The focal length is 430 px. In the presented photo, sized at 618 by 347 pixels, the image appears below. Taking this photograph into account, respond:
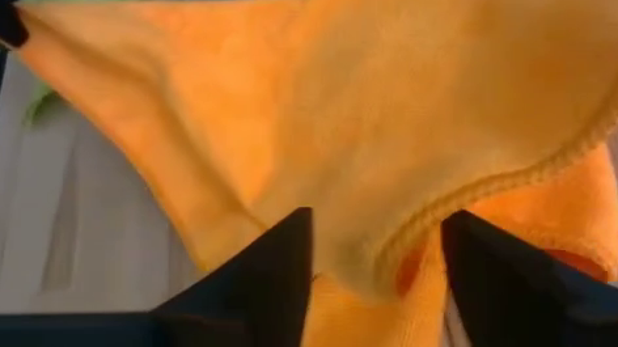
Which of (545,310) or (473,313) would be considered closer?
(545,310)

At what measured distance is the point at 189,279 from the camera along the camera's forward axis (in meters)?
0.226

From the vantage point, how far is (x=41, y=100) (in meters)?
0.350

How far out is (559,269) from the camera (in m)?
0.068

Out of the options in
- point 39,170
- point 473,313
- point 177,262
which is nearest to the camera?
point 473,313

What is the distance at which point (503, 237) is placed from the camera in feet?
0.269

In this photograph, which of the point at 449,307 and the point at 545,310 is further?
the point at 449,307

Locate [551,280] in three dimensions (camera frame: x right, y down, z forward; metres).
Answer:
(0.038, 0.017, 0.064)

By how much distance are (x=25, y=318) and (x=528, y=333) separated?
2.57 inches

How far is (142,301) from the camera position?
24.0cm

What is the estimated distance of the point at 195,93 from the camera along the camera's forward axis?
20.2 centimetres

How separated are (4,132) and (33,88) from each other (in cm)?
4.6

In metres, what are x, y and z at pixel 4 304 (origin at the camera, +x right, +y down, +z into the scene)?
(-0.206, 0.089, 0.307)

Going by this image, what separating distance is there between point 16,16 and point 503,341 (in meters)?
0.243

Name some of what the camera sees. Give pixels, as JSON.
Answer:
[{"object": "orange towel", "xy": [466, 111]}]

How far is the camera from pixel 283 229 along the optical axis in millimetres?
91

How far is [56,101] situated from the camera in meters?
0.345

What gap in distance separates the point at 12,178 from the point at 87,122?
0.293ft
